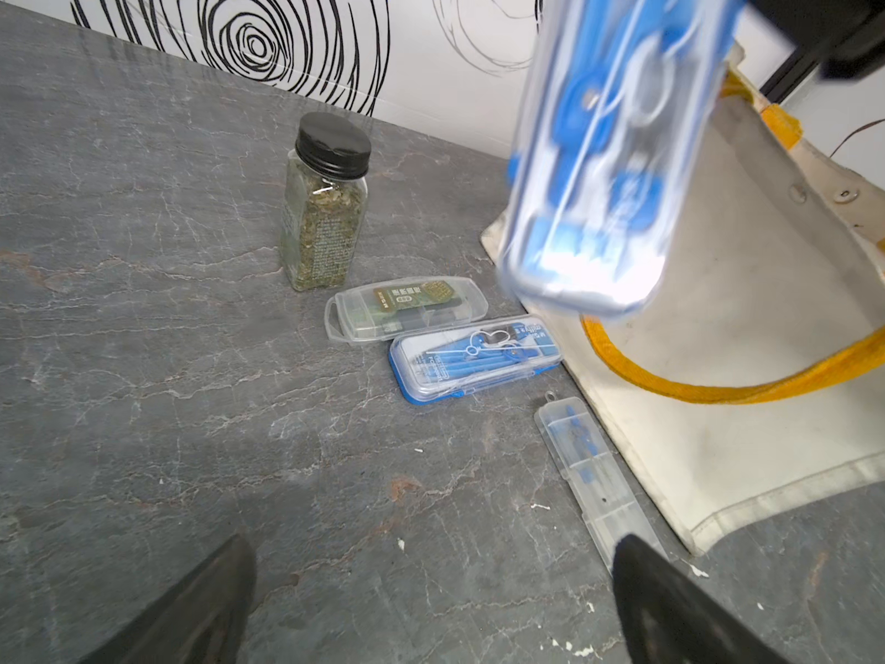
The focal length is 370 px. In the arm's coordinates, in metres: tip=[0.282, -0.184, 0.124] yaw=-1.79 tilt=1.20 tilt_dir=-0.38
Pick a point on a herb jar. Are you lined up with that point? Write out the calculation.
Herb jar: pixel (323, 213)
Where the gripper would land if lowered straight down: (341, 604)
Error right in the picture ≈ -0.055 m
Error up in the picture ≈ 0.177 m
Picture right, in the arm's axes = (cos(yaw), sin(yaw)) = (cos(-1.79), sin(-1.79)) = (-0.217, -0.976)
Picture up, in the arm's axes = (-sin(yaw), cos(yaw)) = (0.976, -0.217)
Move = error right · picture right + error up · picture up = -0.055 · (-0.217, -0.976) + 0.177 · (0.976, -0.217) = (0.185, 0.015) m
Target = tip + move = (0.282, -0.184) + (0.185, 0.015) = (0.467, -0.169) m
Length of the move = √(0.185² + 0.015²) = 0.186 m
Lined up (within 0.02 m)? 0.186 ≥ 0.02, so no
